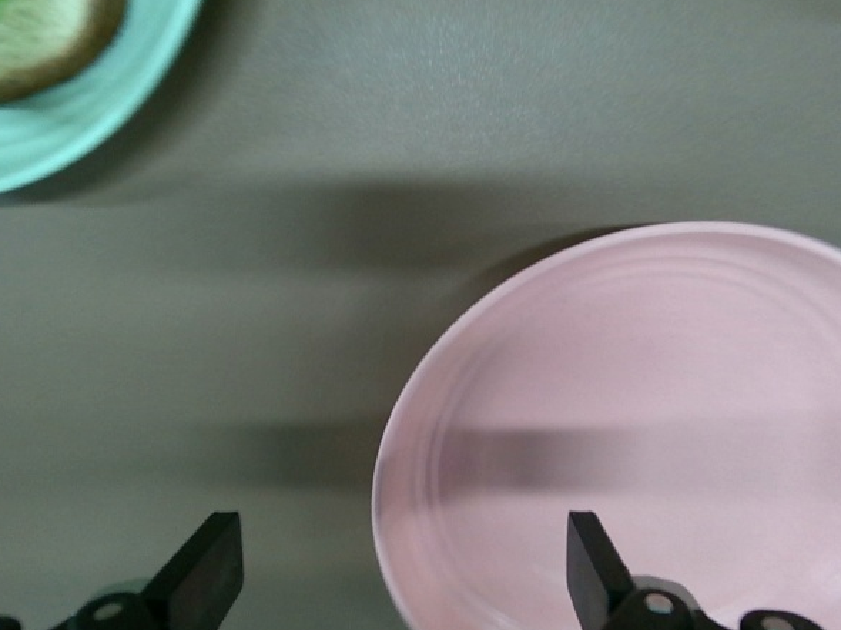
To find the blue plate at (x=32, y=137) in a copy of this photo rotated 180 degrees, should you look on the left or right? Right.
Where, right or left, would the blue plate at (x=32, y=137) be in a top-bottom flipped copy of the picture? Left.
